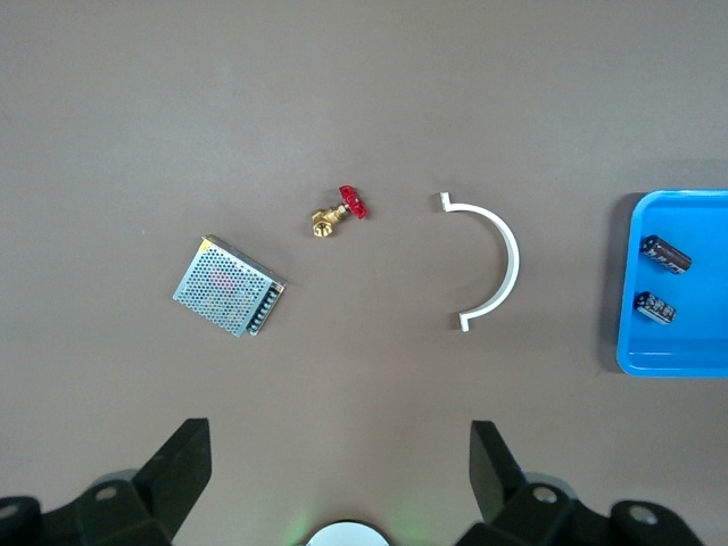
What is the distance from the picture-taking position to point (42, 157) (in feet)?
2.033

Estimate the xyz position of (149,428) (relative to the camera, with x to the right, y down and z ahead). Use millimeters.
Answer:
(-346, 238, 694)

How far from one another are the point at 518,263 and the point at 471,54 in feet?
0.948

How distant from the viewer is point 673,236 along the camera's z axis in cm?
62.1

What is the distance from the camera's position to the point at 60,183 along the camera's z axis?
62.6cm

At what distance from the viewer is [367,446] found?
2.272 feet

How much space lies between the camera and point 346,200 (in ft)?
1.897

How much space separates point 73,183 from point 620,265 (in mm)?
796

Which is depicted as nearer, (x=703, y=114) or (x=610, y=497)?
(x=703, y=114)

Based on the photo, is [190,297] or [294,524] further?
[294,524]

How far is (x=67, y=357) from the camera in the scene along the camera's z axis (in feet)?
2.211

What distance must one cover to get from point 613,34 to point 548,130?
144 millimetres

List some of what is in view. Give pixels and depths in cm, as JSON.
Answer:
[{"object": "capacitors", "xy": [667, 253], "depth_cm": 59.9}]

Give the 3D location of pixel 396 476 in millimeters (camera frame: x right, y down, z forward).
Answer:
(46, 316, 701)

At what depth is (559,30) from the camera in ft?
1.894

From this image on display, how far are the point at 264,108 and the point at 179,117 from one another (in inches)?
4.73

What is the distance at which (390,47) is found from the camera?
0.585m
